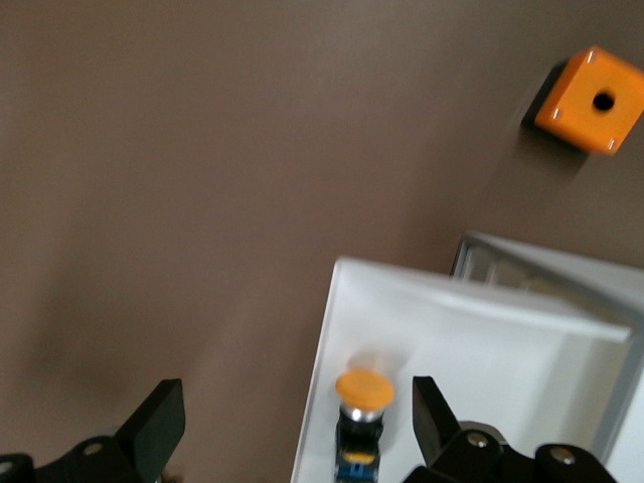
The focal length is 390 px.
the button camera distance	25.8 centimetres.
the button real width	2.7 centimetres.
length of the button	3.9 centimetres.
